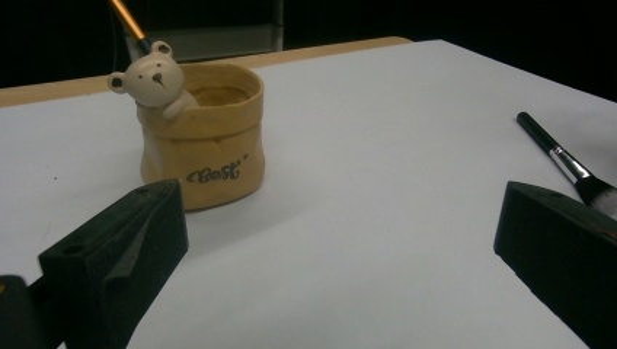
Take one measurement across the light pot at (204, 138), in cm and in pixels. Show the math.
Real size: about 7.3 cm
Opposite edges: (144, 139), (262, 96)
Size in the image = sqrt((262 - 144)^2 + (139 - 96)^2) = 126 px
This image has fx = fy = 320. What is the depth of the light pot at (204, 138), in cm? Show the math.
Depth = focal length * real size / size in the image = 320 * 7.3 / 126 = 18.5 cm
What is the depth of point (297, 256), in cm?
19.1
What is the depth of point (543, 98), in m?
0.430
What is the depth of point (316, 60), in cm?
46.0
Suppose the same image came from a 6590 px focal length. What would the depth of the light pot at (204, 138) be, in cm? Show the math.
Depth = focal length * real size / size in the image = 6590 * 7.3 / 126 = 381.8 cm
